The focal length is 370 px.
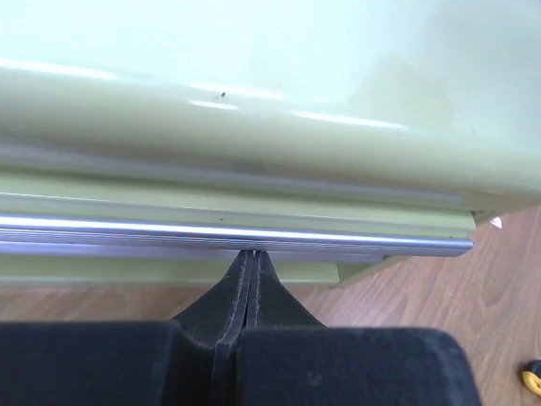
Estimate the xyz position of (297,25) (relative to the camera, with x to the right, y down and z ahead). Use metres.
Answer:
(0.008, -0.051, 0.108)

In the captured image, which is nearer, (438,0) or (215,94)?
(215,94)

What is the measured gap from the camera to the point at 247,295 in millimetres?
98

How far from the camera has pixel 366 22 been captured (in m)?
0.119

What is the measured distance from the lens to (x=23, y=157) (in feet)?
0.315

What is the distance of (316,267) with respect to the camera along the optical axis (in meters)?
0.266

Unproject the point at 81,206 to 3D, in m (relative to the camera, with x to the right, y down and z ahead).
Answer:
(-0.057, 0.001, 0.112)

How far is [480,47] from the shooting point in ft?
0.448

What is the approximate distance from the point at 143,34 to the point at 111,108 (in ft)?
0.066

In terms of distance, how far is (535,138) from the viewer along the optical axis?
5.26 inches

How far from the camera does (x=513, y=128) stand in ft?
0.428

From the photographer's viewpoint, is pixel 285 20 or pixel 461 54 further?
pixel 461 54

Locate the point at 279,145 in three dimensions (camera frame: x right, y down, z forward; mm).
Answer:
(2, -15, 101)

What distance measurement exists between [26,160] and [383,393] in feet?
0.341

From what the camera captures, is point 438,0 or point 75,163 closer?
point 75,163

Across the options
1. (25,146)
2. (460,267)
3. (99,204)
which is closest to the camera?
(25,146)

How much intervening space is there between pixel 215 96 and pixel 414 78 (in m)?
0.067

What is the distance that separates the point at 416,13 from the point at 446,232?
0.088 meters

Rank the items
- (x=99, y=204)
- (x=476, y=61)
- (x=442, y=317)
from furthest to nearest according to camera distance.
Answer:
1. (x=442, y=317)
2. (x=476, y=61)
3. (x=99, y=204)

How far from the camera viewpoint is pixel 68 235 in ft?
0.383

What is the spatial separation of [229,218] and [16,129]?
6.5 centimetres

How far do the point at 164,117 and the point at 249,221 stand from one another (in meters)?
0.052

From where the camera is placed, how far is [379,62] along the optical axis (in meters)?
0.116
